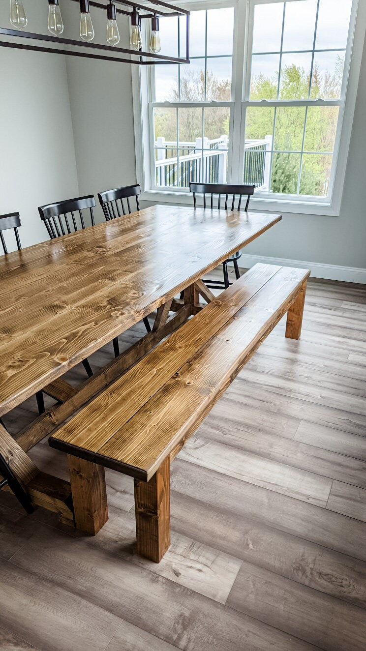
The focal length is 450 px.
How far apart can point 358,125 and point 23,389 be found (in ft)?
11.9

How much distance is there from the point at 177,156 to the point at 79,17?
1719mm

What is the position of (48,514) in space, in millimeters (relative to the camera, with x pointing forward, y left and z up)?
(1781, 532, -748)

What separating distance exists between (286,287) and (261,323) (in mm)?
604

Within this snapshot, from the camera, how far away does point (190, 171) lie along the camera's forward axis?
15.2ft

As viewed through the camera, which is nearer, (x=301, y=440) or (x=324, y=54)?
(x=301, y=440)

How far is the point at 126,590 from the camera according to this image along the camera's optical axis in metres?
1.46

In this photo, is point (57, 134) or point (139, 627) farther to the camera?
point (57, 134)

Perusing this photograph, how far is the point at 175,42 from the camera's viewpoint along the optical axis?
430cm

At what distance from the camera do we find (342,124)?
380 centimetres

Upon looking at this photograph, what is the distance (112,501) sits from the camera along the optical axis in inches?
71.9

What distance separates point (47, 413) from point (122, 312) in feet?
2.48

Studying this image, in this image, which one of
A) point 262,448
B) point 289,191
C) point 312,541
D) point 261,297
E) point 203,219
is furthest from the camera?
point 289,191

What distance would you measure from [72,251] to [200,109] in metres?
2.67

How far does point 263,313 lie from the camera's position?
234cm

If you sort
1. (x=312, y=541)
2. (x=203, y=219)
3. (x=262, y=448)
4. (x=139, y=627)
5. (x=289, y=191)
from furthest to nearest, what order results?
(x=289, y=191)
(x=203, y=219)
(x=262, y=448)
(x=312, y=541)
(x=139, y=627)

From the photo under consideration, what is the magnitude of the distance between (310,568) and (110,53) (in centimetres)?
480

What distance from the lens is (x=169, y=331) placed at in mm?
2979

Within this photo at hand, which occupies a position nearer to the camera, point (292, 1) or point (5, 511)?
point (5, 511)

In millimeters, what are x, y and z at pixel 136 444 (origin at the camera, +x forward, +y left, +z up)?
(1367, 142, -363)

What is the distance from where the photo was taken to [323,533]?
1669 mm

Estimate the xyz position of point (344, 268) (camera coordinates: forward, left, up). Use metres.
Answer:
(4.20, -1.51, 0.54)

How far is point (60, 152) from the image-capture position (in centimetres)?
485
